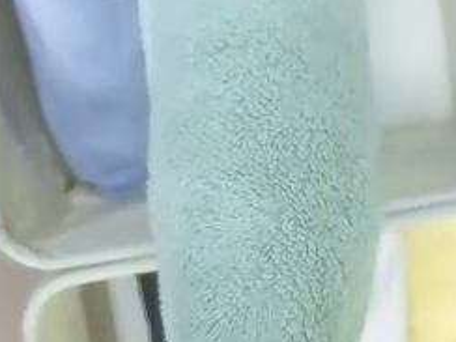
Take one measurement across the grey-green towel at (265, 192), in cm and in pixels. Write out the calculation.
Real size ~ 4.7 cm
Opposite edges: (148, 200), (375, 186)
Size in pixels = sqrt((375 - 148)**2 + (200 - 186)**2) = 227 px
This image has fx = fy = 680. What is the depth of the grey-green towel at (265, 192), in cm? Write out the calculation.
Distance from the camera = focal length * real size / size in pixels = 680 * 4.7 / 227 = 14.1 cm
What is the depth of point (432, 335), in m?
0.396
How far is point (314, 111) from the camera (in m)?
0.136
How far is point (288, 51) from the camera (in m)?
0.139
